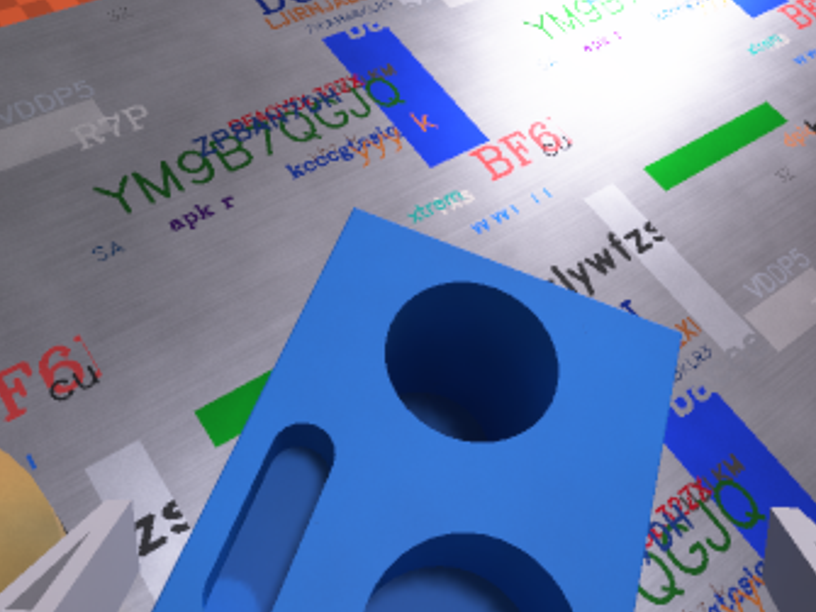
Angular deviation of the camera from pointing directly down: 32 degrees
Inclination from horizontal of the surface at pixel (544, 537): 0 degrees
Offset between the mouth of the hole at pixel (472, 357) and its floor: 2.6 inches
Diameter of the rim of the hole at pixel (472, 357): 1.7 inches
